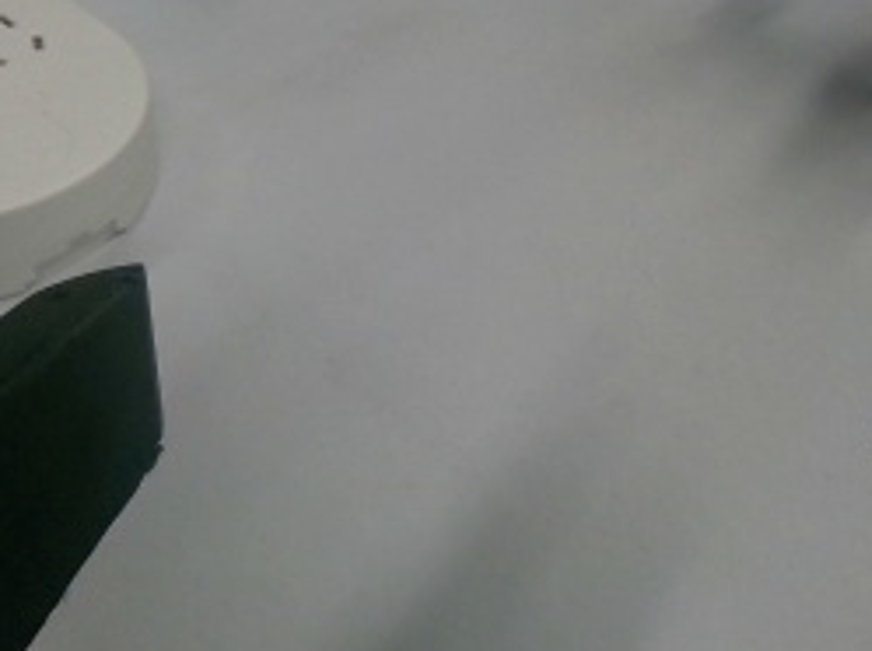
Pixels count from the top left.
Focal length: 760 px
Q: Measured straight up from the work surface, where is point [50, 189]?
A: Approximately 31 millimeters.
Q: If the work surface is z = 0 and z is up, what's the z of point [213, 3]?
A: Approximately 0 millimeters.
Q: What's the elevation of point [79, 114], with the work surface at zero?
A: Approximately 31 millimeters.
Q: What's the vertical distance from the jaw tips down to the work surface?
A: Approximately 86 millimeters.
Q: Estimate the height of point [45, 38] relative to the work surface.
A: Approximately 31 millimeters.
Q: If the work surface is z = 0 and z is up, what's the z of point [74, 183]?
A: Approximately 31 millimeters.
